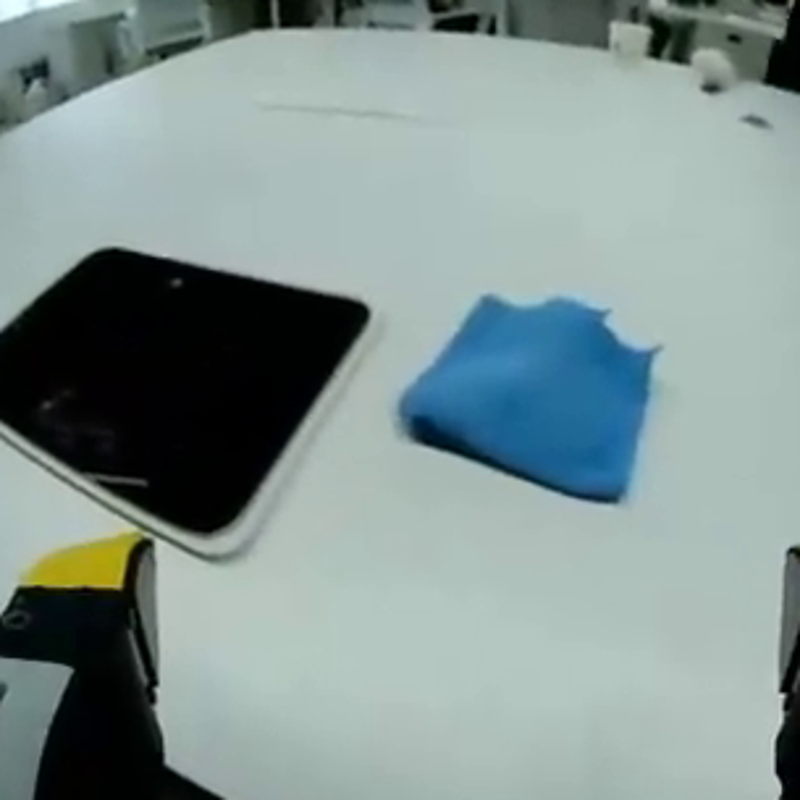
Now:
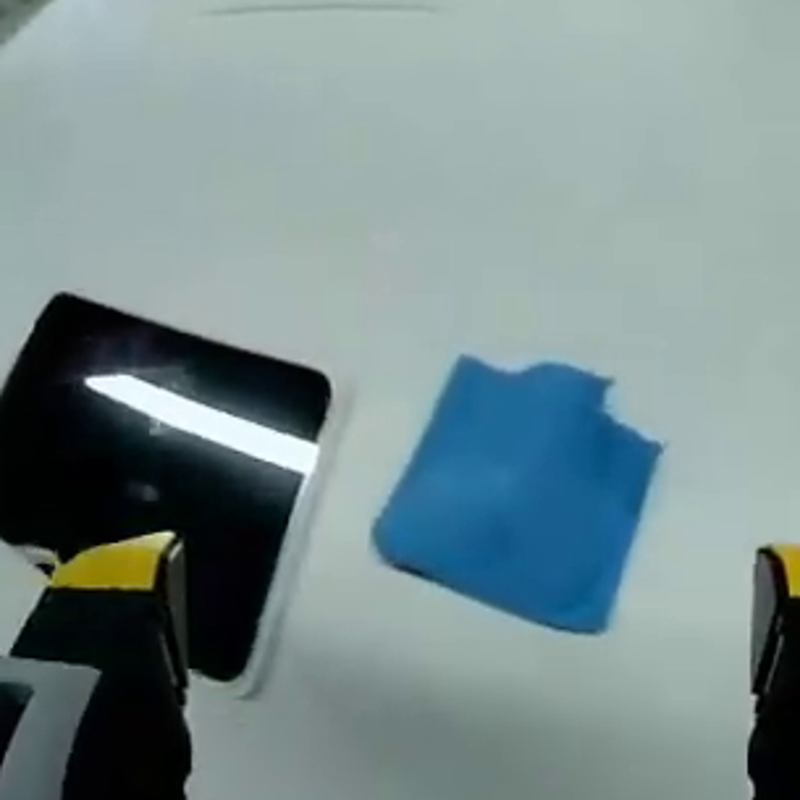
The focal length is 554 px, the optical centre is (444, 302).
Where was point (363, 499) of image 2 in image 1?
[385, 394]
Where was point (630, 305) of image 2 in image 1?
[615, 289]
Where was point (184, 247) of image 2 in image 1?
[233, 232]
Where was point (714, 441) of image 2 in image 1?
[698, 373]
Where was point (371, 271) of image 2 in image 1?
[400, 256]
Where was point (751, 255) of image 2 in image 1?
[711, 270]
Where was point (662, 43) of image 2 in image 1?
[634, 154]
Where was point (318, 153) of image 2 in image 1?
[356, 190]
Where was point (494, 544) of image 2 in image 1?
[515, 406]
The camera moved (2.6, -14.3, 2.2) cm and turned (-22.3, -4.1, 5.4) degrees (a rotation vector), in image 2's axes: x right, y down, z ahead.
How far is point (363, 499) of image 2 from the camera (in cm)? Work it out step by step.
Match in image 1: (385, 394)
Lens distortion: too large to triangulate
Depth ~ 23.2 cm
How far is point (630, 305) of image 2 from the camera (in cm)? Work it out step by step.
Match in image 1: (615, 289)
Lens distortion: too large to triangulate
Depth ~ 26.9 cm
